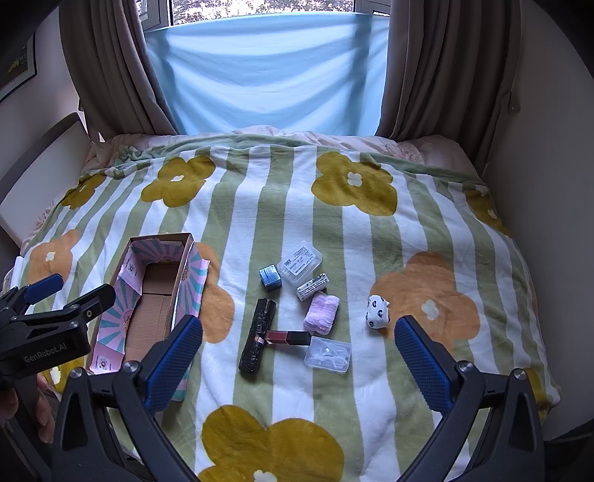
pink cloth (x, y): x=322, y=313
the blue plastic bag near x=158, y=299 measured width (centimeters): blue plastic bag not found
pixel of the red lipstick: x=288, y=337
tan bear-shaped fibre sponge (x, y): not in view
